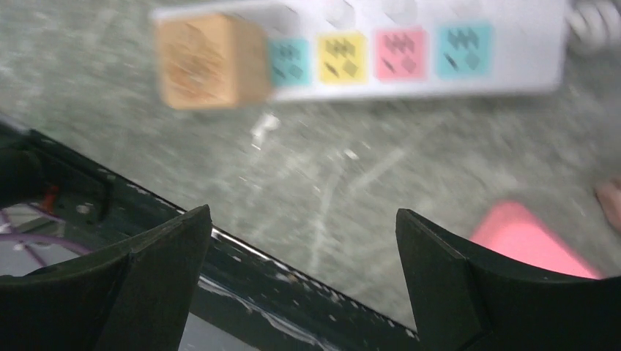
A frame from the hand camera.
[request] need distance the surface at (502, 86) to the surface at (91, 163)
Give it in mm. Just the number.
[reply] 405
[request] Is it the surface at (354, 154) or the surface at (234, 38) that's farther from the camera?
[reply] surface at (354, 154)
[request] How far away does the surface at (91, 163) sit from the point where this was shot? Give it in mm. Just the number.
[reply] 352
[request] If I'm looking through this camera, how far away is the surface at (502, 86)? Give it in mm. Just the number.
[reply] 215
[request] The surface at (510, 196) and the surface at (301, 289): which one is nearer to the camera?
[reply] surface at (510, 196)
